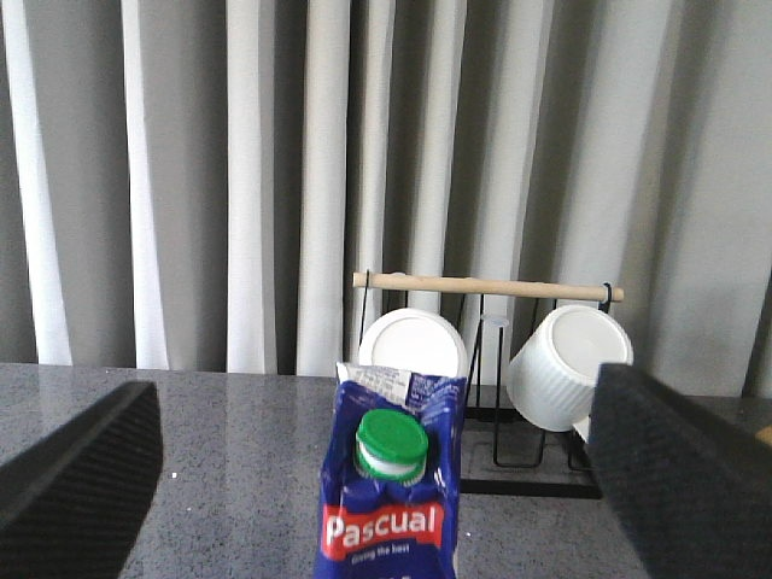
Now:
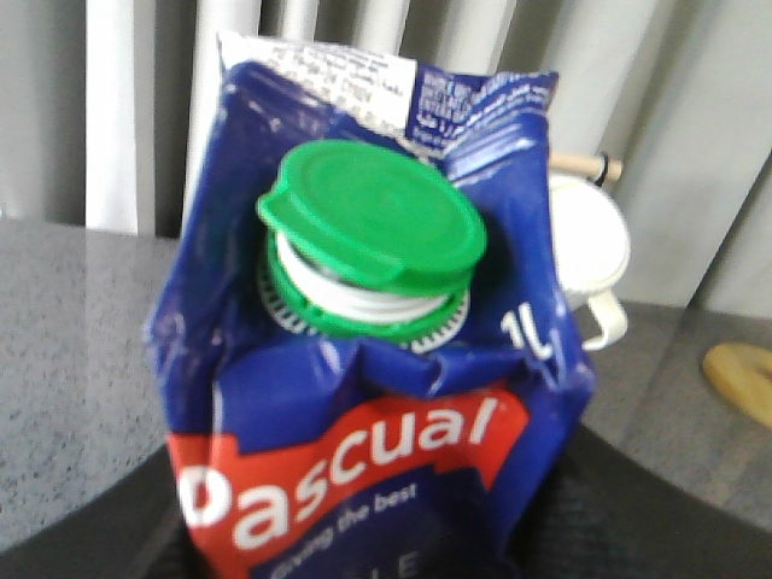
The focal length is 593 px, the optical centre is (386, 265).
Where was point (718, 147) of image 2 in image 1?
[727, 261]
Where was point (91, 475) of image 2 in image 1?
[257, 544]
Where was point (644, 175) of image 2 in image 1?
[669, 289]
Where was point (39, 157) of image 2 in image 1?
[196, 322]
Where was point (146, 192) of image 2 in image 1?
[271, 341]
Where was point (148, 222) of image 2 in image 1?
[272, 364]
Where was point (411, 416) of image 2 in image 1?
moved
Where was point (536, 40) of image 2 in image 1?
[556, 196]
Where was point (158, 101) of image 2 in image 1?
[279, 274]
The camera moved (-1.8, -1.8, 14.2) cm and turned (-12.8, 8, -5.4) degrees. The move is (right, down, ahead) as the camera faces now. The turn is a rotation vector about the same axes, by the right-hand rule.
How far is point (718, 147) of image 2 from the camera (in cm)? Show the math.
In image 1: (727, 261)
Lens distortion: small
Without the rotation = (727, 261) rotated by (12.8, -8, 5.4) degrees = (635, 158)
Shift in x = 635 − 718 = -83 px
Pixels from centre = 635 − 386 = 249 px
Depth = (focal length × move right − pixels from centre × move ahead) ÷ shift = (593 × (-1.8) − 249 × 14.2) ÷ (-83) = (-1067.4 − 3535.8) ÷ (-83) = -4603.2 ÷ (-83) = 55.5 cm
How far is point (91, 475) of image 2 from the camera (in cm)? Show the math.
In image 1: (257, 544)
Lens distortion: small
Without the rotation = (257, 544) rotated by (12.8, -8, 5.4) degrees = (161, 387)
Shift in y = 387 − 475 = -88 px
Pixels from centre = 387 − 265 = 122 px
Depth = (focal length × move down − pixels from centre × move ahead) ÷ shift = (593 × (-1.8) − 122 × 14.2) ÷ (-88) = (-1067.4 − 1732.4) ÷ (-88) = -2799.8 ÷ (-88) = 31.8 cm
